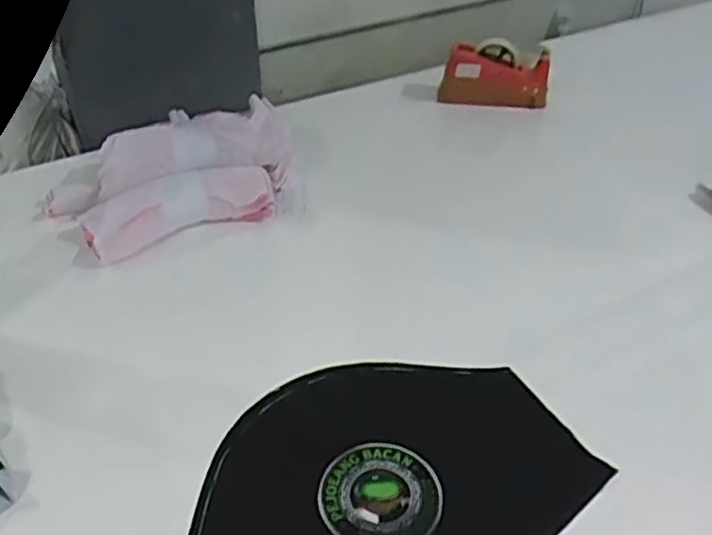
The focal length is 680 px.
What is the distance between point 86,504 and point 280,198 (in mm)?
546

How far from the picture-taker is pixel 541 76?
1398mm

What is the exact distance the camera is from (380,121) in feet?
4.517

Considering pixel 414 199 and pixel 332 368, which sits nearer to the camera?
pixel 332 368

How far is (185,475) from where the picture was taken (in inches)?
26.68

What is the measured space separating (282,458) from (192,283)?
39.2 cm

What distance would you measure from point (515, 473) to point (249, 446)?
276 millimetres

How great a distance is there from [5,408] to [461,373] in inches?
19.84

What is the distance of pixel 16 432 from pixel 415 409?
0.423m

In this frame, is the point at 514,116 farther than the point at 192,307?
Yes

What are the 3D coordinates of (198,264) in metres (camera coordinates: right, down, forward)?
(-0.231, -0.005, 1.000)

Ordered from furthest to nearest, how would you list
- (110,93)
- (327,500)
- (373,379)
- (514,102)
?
(514,102), (110,93), (373,379), (327,500)

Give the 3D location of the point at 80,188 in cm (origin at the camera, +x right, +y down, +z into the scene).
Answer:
(-41.5, -11.9, 102.8)

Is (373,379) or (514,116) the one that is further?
(514,116)

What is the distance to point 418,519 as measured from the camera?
635 millimetres

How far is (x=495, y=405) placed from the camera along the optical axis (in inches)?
29.39

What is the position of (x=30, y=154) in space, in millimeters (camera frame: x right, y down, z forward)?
(-611, -211, 1282)

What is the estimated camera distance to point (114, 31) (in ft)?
3.653

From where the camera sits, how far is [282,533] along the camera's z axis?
24.79 inches

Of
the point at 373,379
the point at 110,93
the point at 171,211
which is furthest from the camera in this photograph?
the point at 110,93

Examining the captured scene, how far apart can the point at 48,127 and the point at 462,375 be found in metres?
0.966

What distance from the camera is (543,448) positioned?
0.717 m

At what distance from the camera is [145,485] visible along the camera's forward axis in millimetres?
666
